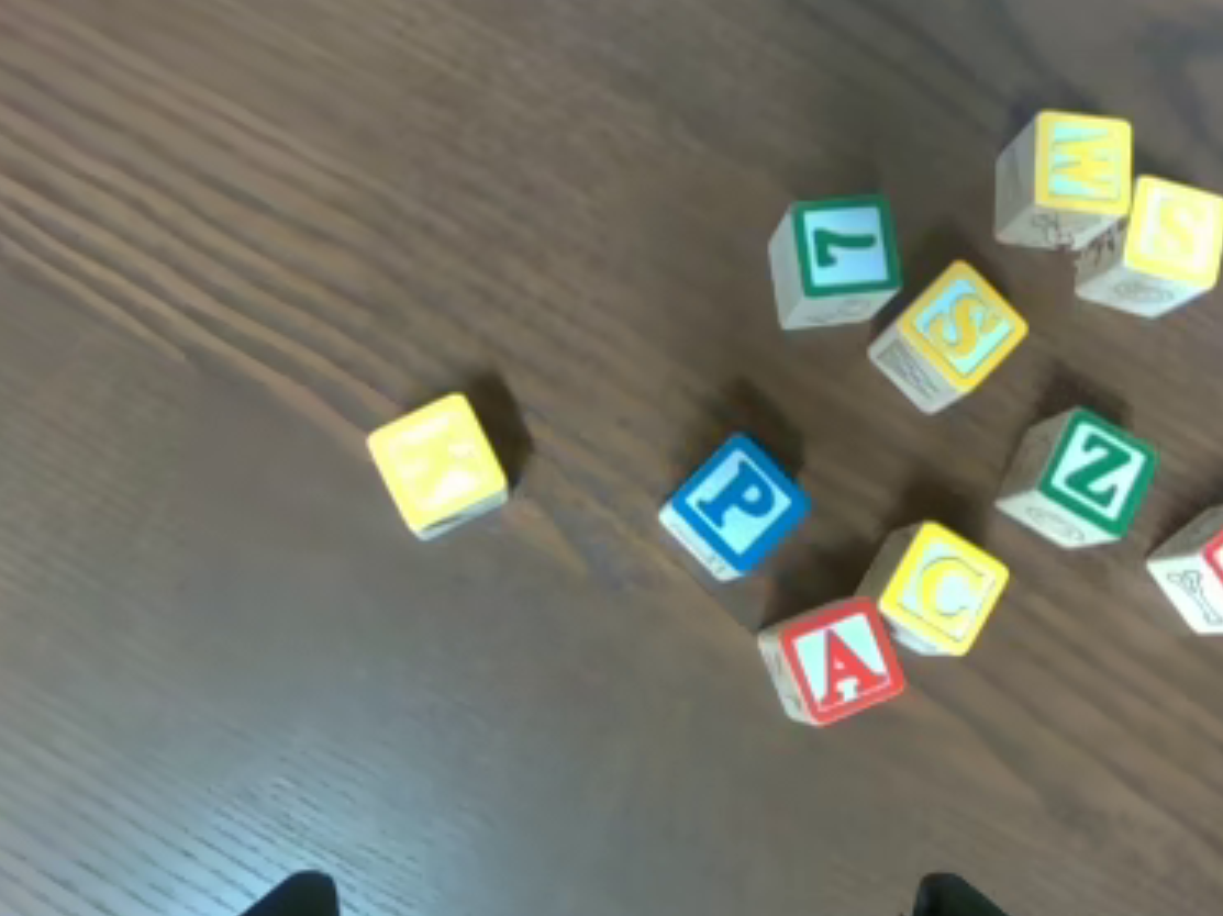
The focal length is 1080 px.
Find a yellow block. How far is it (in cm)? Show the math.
Pixel: (433, 456)
Edges: (412, 412), (463, 515)
Apparent span = sqrt((463 - 412)^2 + (515 - 412)^2) = 115 px
Real span: about 3.3 cm
Depth = focal length * real span / apparent span = 1080 * 3.3 / 115 = 31.0 cm
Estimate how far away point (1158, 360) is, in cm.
35.3
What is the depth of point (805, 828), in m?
0.331
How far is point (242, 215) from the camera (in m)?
0.336
